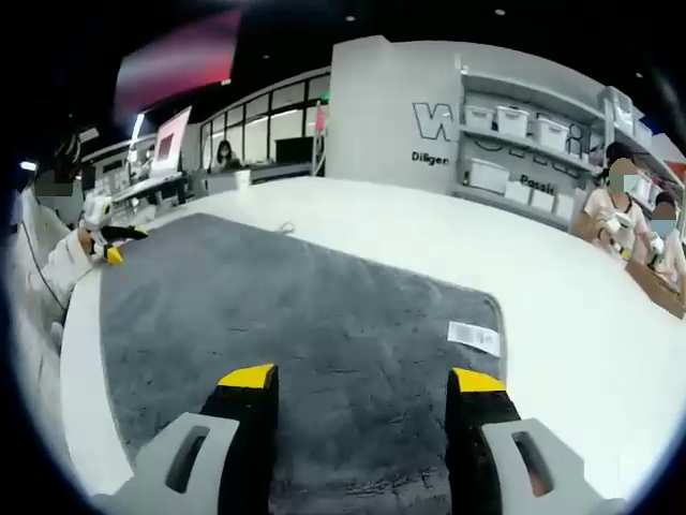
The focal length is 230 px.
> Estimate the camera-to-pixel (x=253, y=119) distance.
3.96 m.
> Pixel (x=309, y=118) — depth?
3.35 m.
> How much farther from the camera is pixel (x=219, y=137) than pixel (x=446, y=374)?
4.67 m.
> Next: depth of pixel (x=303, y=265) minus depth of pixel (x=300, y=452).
0.19 m.
